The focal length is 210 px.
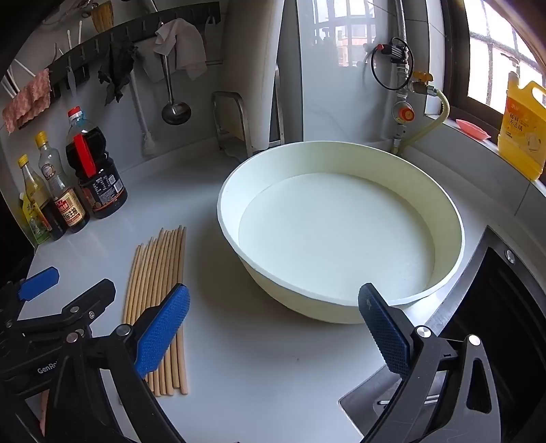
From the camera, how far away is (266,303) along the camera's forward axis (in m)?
0.217

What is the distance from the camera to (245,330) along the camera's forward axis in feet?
0.641

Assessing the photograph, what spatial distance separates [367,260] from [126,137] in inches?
22.87

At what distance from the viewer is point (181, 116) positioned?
388mm

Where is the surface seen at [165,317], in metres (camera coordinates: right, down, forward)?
(-0.050, 0.039, 0.082)

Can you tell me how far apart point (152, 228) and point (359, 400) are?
0.378 metres

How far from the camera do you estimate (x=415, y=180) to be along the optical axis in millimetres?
261

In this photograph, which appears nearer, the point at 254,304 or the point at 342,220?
the point at 254,304

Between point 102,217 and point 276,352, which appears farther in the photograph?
point 102,217

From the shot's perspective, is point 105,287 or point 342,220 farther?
point 342,220

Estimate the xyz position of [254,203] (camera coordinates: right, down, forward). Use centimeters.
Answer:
(-2.8, -4.2, 29.9)

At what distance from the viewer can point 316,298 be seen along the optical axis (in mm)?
128

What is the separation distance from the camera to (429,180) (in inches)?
9.23

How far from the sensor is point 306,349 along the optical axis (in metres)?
0.176

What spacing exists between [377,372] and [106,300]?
0.780 ft

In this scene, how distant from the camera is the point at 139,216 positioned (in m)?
0.349

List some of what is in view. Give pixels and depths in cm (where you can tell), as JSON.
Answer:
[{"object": "yellow jug", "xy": [522, 126]}, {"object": "large pale basin", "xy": [341, 231], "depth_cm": 25.0}]

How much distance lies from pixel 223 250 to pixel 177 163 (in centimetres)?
37.0
